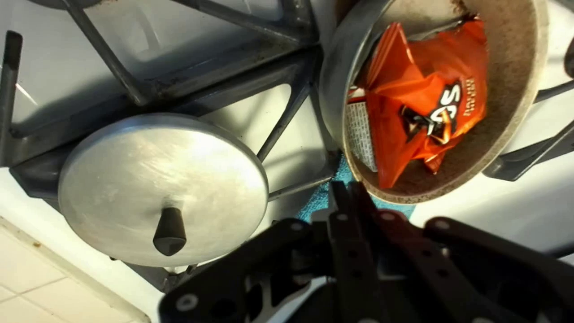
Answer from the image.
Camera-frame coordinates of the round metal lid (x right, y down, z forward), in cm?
(-11.0, 1.1, 23.5)
